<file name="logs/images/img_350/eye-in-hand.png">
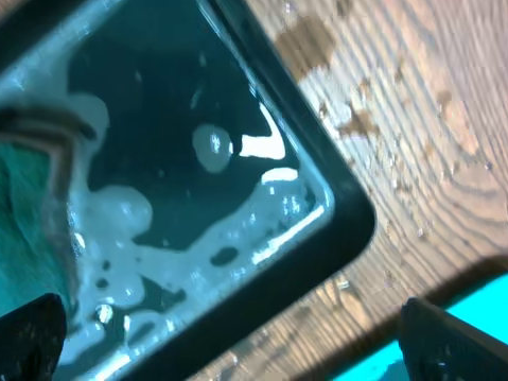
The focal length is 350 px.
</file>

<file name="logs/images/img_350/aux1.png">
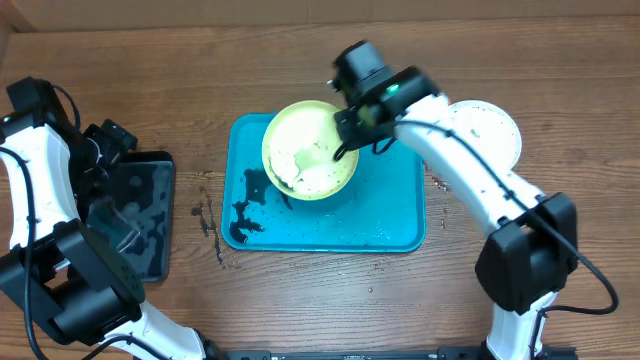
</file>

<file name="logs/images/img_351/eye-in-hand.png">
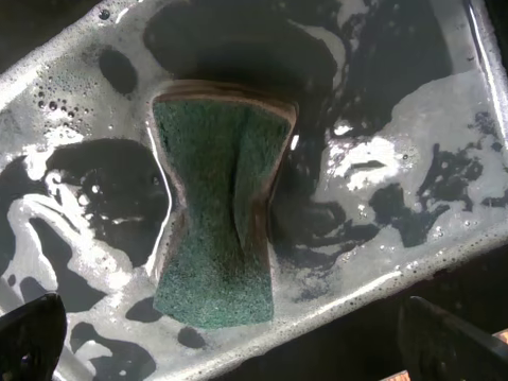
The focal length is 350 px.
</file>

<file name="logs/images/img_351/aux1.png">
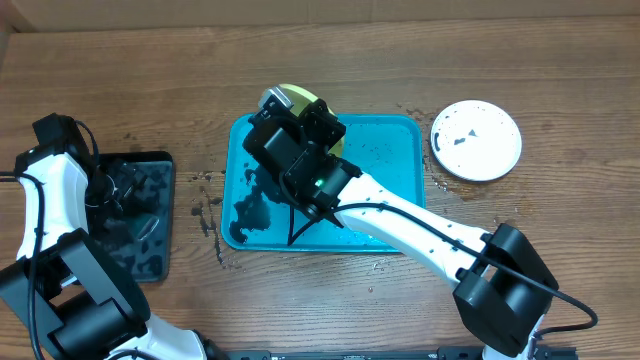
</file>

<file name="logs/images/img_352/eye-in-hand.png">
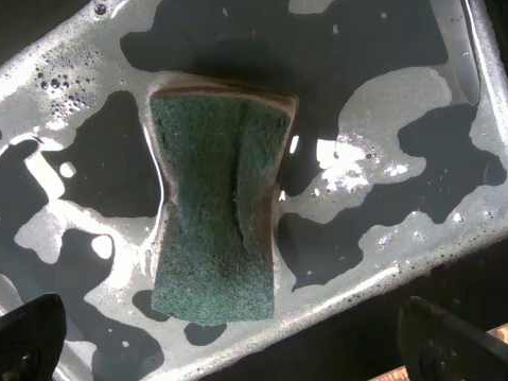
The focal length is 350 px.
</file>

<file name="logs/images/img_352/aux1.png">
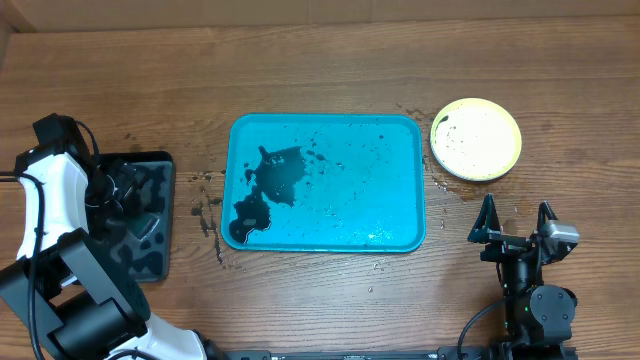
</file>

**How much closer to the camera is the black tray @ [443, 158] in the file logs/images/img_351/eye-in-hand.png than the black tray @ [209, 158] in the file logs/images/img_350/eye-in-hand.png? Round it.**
2 inches

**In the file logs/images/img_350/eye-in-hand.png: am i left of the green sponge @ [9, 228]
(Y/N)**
N

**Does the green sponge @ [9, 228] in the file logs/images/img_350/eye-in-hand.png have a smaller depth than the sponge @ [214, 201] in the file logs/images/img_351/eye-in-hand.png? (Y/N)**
N

